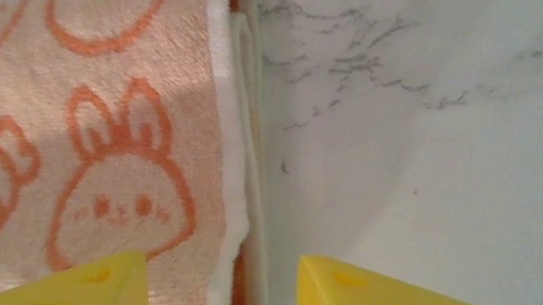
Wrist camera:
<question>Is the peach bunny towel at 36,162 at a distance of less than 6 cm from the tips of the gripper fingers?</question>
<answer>Nope.</answer>
